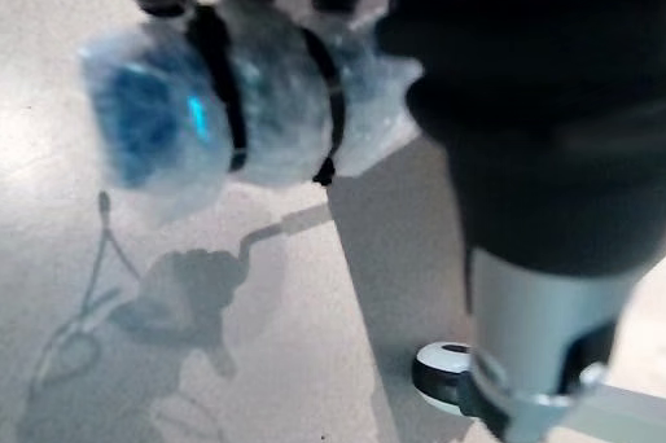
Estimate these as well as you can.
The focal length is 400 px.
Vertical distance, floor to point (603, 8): 0.37 m
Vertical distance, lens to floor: 0.41 m
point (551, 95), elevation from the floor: 0.35 m
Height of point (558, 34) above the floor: 0.36 m
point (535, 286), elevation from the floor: 0.32 m
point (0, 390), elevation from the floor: 0.00 m
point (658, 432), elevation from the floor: 0.25 m
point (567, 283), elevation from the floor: 0.33 m
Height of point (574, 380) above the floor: 0.30 m
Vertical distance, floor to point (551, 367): 0.30 m
